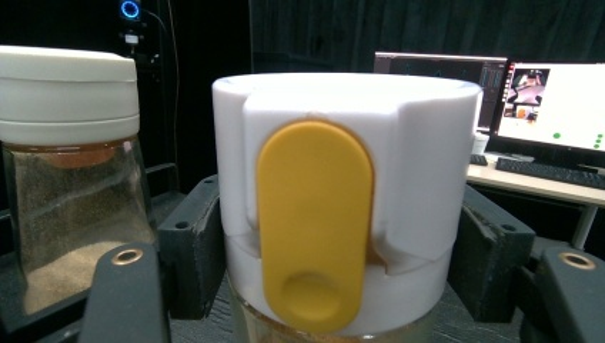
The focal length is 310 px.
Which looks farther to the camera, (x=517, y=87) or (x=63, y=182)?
(x=517, y=87)

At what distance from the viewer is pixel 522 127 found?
5.155 feet

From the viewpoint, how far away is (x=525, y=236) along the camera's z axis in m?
0.066

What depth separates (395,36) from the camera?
6.511 feet

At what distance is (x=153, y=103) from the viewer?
1.329 meters

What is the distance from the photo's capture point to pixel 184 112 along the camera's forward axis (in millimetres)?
1416

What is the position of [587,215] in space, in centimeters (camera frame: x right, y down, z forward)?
(123.0, 18.2, 132.6)

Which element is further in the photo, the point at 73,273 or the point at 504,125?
the point at 504,125

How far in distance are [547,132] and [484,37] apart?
0.647 meters

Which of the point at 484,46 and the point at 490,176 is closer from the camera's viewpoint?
the point at 490,176

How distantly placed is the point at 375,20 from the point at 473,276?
2.240m

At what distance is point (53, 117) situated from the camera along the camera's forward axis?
138 millimetres

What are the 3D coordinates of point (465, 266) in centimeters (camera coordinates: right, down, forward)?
(4.1, 2.3, 7.7)

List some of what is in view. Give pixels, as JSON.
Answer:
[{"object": "lid", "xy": [341, 193]}]

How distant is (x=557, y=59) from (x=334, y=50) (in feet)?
4.123

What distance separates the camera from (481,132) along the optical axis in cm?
168.6

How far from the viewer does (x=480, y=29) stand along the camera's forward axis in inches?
69.50

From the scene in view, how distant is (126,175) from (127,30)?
1290 millimetres
